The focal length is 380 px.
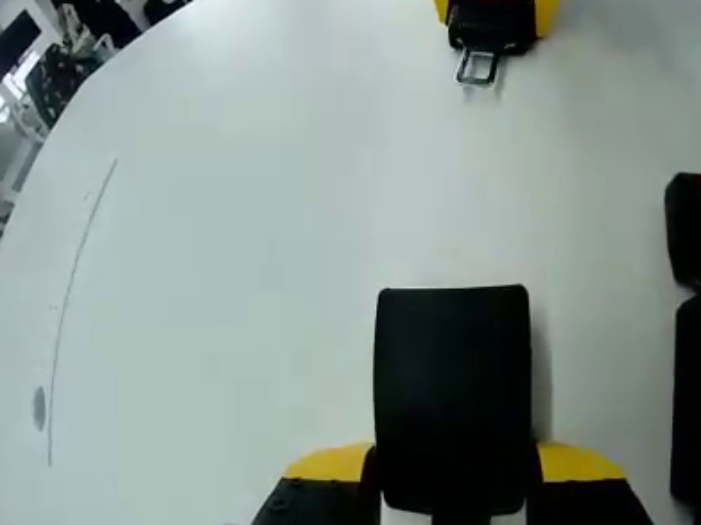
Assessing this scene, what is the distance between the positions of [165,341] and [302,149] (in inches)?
5.41

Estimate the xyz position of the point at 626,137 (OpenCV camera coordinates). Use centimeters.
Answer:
(13.1, -6.3, 14.2)

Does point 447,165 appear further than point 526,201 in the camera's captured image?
Yes

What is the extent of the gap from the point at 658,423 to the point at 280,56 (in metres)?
0.345

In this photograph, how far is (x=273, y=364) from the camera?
0.168 metres

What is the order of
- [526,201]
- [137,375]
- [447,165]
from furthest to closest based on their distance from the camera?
[137,375]
[447,165]
[526,201]

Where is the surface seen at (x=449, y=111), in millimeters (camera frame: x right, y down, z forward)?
(50, -81, 187)

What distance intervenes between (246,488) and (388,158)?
17.5 cm

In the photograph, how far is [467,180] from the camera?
166 millimetres

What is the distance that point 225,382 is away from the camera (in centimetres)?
17.5

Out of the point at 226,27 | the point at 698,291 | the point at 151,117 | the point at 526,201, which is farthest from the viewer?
the point at 226,27

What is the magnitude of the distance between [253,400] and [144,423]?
0.090 m

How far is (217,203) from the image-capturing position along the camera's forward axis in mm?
228

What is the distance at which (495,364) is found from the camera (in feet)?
0.320

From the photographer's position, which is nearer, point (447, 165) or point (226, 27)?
point (447, 165)

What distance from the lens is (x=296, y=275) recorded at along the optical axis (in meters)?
0.181

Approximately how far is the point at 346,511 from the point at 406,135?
0.569ft

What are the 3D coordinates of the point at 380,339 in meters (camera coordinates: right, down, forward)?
(0.009, 0.023, 0.112)

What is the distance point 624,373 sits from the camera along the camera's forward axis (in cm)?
10.7

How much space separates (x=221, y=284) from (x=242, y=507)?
0.114 meters

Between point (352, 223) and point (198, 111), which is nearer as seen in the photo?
point (352, 223)

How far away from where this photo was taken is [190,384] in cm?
18.4

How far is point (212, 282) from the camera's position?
8.00 inches
